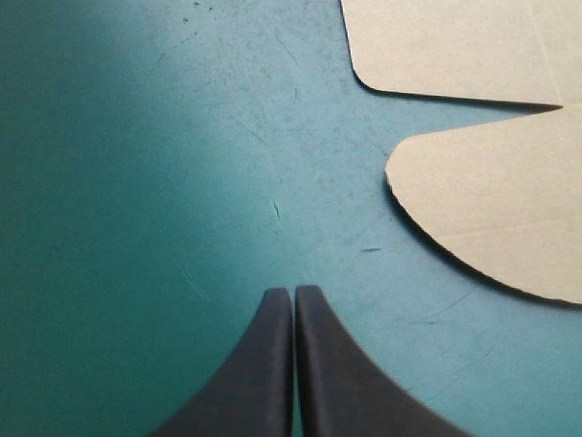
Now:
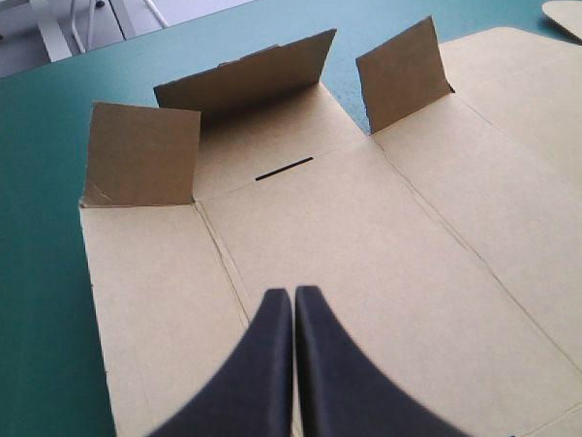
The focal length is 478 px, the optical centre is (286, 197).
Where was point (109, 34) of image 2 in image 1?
out of view
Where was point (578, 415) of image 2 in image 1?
out of view
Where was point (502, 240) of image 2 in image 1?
out of view
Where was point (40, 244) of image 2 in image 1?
out of view
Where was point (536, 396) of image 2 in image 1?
[578, 156]
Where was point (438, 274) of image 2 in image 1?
[462, 18]
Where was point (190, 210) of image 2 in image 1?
out of view
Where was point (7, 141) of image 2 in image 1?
out of view
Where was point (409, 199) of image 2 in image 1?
out of view
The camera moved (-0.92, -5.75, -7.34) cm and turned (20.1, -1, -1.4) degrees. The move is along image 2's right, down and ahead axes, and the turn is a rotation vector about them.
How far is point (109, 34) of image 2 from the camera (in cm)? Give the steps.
In image 1: out of view, so can't triangulate
Depth by eye ≈ 212.6 cm
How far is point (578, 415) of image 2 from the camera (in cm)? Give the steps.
In image 1: out of view, so can't triangulate
Depth by eye ≈ 28.5 cm
